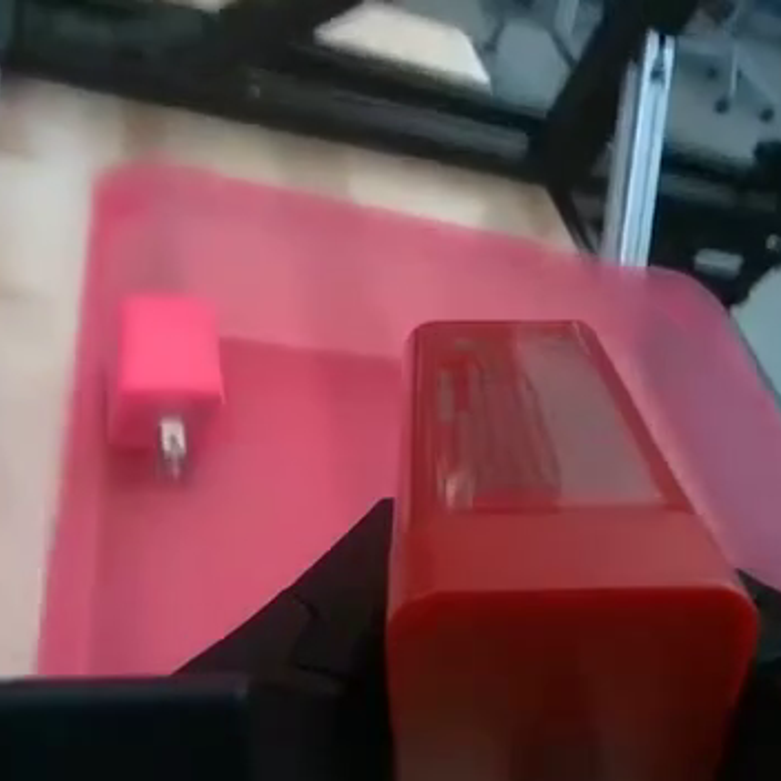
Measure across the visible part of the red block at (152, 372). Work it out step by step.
Real size ≈ 3.1 cm
Edge pixels: (114, 372), (220, 372)
Apparent size = 220 − 114 = 106 px
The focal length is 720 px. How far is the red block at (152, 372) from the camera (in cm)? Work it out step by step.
Distance = focal length × real size / apparent size = 720 × 3.1 / 106 = 21.1 cm
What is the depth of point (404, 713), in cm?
6.2
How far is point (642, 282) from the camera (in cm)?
31.9
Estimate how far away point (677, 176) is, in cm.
51.9
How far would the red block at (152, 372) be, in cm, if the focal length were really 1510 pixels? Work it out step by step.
Distance = focal length × real size / apparent size = 1510 × 3.1 / 106 = 44.2 cm
